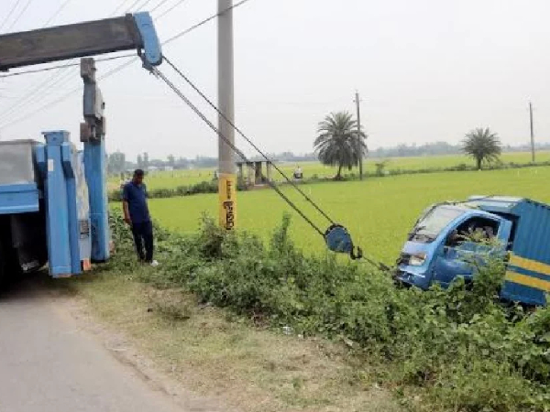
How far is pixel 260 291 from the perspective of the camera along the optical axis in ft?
24.8

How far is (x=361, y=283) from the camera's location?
307 inches

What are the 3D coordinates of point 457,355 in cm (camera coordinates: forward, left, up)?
(518, -149, -122)

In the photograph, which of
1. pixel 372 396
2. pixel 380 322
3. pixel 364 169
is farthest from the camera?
pixel 364 169

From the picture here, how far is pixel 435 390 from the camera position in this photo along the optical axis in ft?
15.1

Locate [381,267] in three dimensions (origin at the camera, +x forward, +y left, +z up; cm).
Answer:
(1038, -174, -101)

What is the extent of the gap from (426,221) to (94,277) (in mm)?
5565

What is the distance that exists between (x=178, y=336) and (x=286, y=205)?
2544 centimetres

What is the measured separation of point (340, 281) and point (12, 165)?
4726 millimetres

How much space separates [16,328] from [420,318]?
4531 mm

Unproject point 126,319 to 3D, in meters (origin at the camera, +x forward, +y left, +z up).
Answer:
(7.55, 1.74, -1.32)

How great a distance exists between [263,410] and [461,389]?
55.8 inches

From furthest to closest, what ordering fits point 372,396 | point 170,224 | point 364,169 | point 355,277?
point 364,169 > point 170,224 > point 355,277 > point 372,396

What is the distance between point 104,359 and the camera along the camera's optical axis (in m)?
6.07

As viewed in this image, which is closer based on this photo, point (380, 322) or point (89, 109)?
point (380, 322)

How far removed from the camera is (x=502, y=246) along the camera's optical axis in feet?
28.2

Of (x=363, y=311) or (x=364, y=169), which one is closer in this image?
(x=363, y=311)

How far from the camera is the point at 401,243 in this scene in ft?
51.3

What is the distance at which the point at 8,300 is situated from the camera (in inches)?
359

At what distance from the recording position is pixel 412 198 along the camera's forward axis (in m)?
32.1

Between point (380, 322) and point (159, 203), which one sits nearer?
point (380, 322)

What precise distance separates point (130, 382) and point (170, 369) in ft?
1.29

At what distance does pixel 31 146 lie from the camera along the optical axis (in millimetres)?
8920
